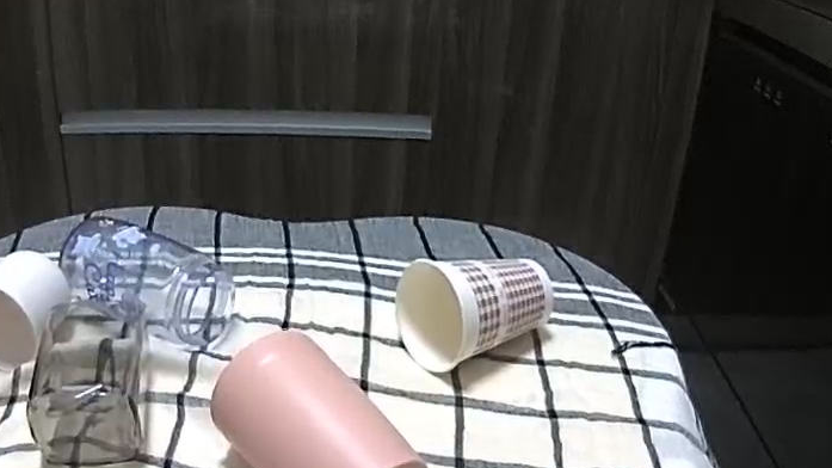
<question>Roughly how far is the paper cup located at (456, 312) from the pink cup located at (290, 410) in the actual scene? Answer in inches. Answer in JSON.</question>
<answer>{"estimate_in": 5.7}</answer>
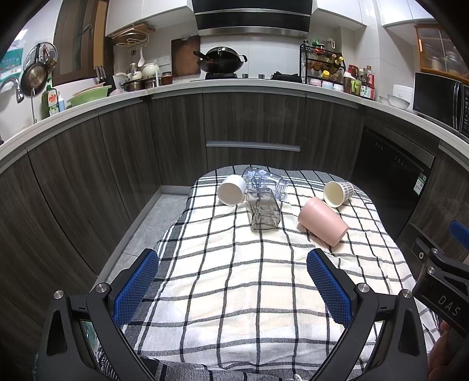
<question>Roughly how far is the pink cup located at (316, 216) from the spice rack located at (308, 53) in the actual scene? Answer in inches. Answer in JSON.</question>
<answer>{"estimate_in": 52.7}</answer>
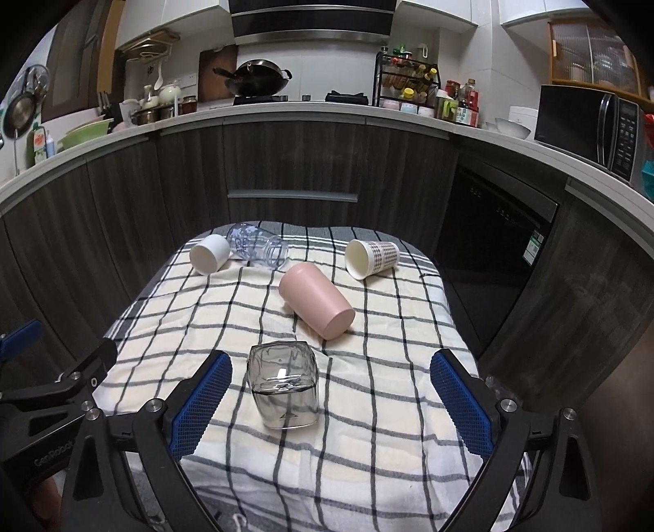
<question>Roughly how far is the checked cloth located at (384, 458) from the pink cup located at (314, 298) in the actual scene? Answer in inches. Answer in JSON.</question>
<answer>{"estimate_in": 8.9}</answer>
